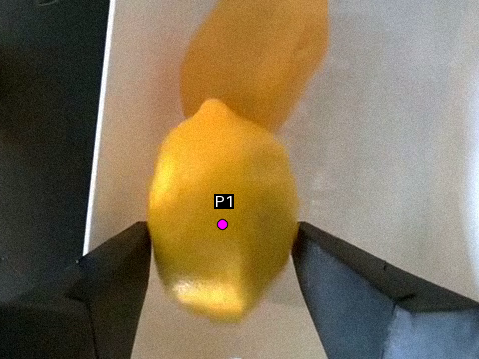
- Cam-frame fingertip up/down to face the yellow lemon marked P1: Up
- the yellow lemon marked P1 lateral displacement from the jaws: Left: 0.3 centimetres
